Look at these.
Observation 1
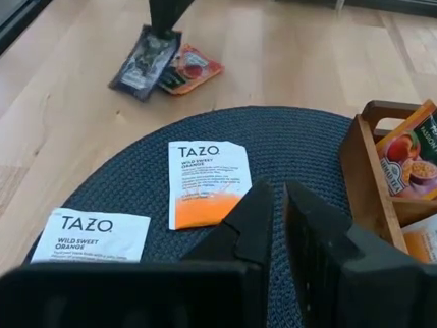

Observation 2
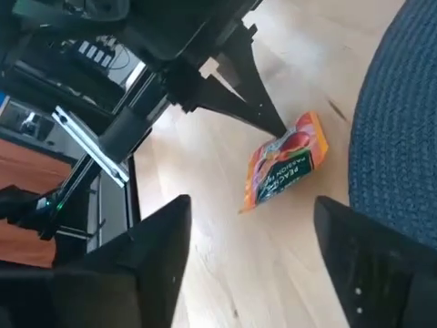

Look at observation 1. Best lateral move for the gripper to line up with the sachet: left.
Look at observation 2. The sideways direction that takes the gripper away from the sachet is left.
